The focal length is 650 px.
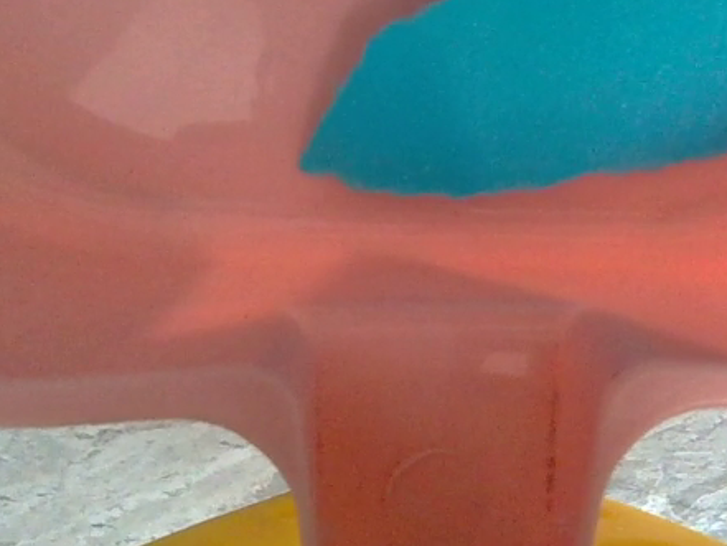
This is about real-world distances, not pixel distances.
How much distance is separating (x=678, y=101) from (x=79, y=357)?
70 mm

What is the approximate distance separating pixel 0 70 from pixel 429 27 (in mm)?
50

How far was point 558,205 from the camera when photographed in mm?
77

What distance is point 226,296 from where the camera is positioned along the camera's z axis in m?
0.066

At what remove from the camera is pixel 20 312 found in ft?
0.215

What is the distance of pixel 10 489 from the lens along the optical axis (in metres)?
0.131

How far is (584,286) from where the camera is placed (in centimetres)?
6.4

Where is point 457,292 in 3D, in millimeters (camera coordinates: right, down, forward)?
(9, 2, 61)

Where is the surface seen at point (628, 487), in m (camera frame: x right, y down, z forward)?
(0.059, 0.047, 0.137)

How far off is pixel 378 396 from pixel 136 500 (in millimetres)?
98

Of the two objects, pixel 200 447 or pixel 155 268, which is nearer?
pixel 155 268

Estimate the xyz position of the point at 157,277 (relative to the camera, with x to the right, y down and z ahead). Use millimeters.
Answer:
(-22, 1, 71)

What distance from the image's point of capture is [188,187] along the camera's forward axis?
8.1 centimetres

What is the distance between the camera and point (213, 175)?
8.1cm

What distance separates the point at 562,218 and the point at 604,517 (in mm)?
36

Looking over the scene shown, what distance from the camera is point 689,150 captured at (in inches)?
2.96

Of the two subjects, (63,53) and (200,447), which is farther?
(200,447)

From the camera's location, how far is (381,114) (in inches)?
3.02

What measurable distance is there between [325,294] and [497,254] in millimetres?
20

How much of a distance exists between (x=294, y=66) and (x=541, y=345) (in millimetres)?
45

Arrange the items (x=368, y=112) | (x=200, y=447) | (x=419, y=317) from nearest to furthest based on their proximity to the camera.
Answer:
(x=419, y=317)
(x=368, y=112)
(x=200, y=447)

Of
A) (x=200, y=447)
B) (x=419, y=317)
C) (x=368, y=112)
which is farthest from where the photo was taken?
(x=200, y=447)
